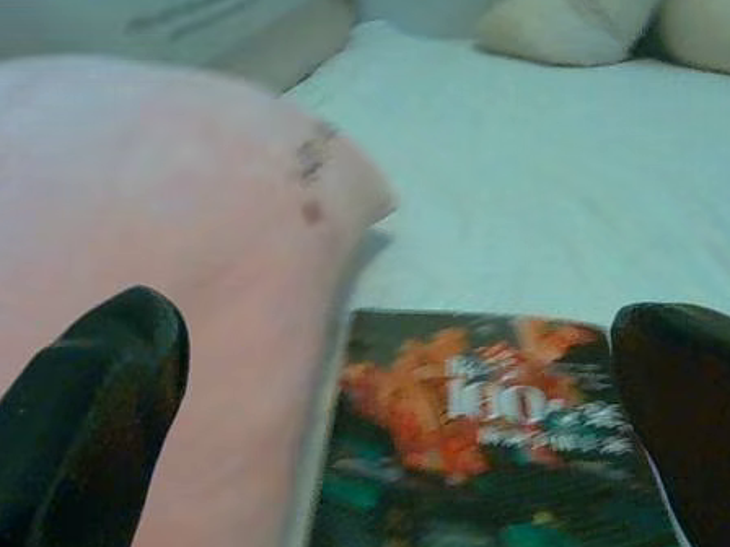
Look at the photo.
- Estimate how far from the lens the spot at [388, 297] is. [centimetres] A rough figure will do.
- It's roughly 43cm from the lens.
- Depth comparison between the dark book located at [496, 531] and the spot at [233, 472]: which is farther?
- That's the dark book located at [496, 531].
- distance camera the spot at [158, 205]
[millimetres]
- The camera is 258mm from the spot at [158, 205].
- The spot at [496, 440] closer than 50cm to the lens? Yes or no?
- yes
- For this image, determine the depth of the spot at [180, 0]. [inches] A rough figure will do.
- It's 25in away.
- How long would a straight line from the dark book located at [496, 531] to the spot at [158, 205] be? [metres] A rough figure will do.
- They're about 0.19m apart.
